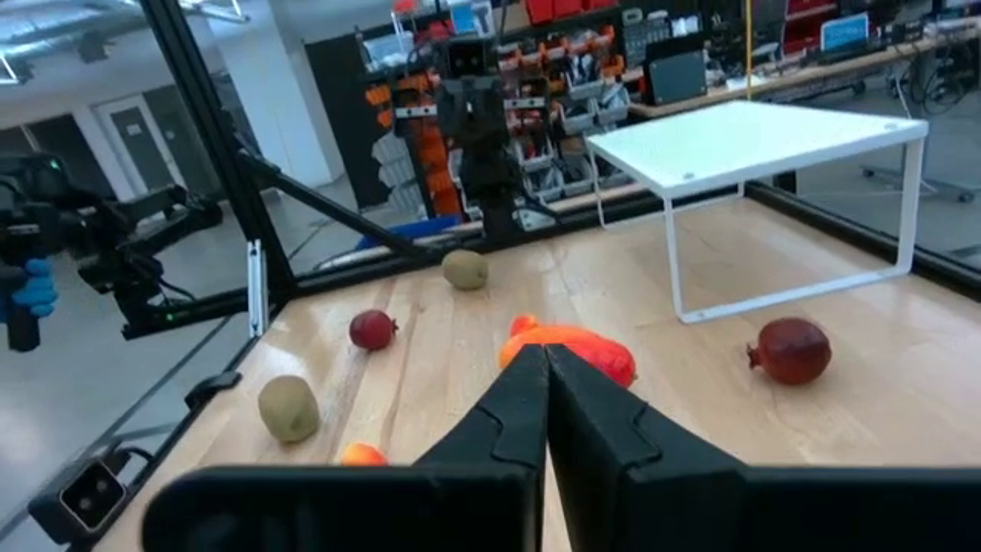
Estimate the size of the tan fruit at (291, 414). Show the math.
Actual span ≈ 5.9 cm
Endpoints: (274, 379), (303, 437)
Apparent span = √((303 - 274)² + (437 - 379)²) = 65 px
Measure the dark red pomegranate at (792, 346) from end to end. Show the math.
Actual span ≈ 4.7 cm
Endpoints: (776, 379), (805, 320)
Apparent span = √((805 - 776)² + (379 - 320)²) = 66 px
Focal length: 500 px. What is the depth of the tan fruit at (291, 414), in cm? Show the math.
Depth = focal length · actual span / apparent span = 500 · 5.9 / 65 = 45.4 cm
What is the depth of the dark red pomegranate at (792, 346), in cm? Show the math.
Depth = focal length · actual span / apparent span = 500 · 4.7 / 66 = 35.6 cm
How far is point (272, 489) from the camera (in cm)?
3.5
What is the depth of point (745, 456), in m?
0.315
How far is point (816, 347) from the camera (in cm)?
34.1
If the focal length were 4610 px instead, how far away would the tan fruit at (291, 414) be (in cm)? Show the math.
Depth = focal length · actual span / apparent span = 4610 · 5.9 / 65 = 418.4 cm
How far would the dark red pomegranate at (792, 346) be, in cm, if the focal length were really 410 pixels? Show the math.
Depth = focal length · actual span / apparent span = 410 · 4.7 / 66 = 29.2 cm
